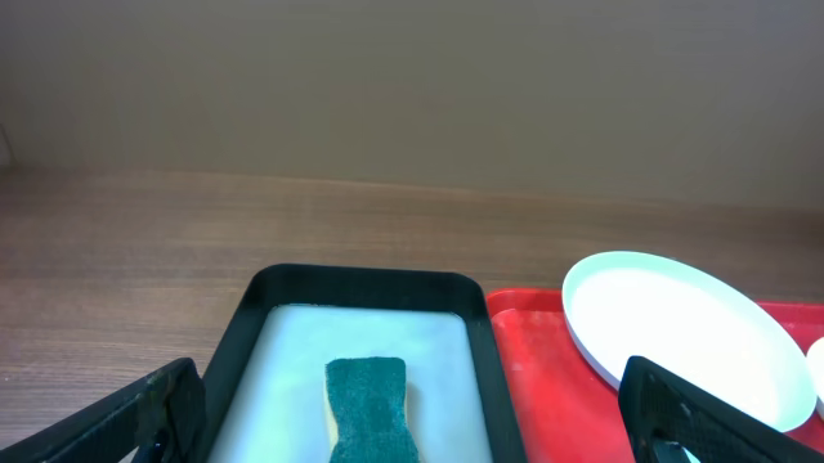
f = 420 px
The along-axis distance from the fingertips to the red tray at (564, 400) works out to 14.4 centimeters.
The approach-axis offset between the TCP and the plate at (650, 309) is 24.2 centimeters.
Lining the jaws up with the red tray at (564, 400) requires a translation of 10.9 centimeters to the right and 16.7 centimeters down.
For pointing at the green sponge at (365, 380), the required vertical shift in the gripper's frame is down.
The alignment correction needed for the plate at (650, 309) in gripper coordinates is 21.9 centimeters to the right and 15.9 centimeters down.
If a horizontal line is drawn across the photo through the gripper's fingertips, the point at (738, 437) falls below it.
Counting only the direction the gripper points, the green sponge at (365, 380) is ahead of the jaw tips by 12.5 centimeters.
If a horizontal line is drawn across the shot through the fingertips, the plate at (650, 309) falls above it.
